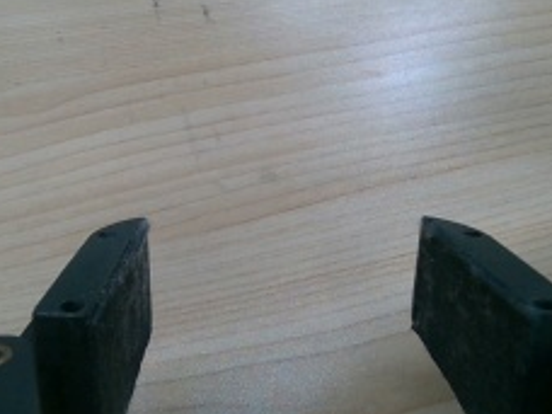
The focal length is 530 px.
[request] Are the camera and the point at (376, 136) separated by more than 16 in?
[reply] no
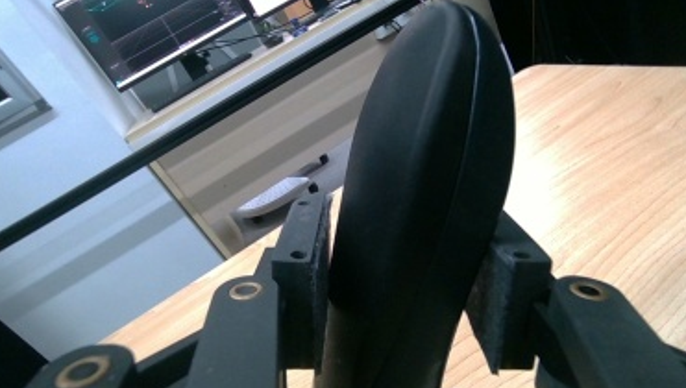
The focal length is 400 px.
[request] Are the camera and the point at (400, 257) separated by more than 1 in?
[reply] yes
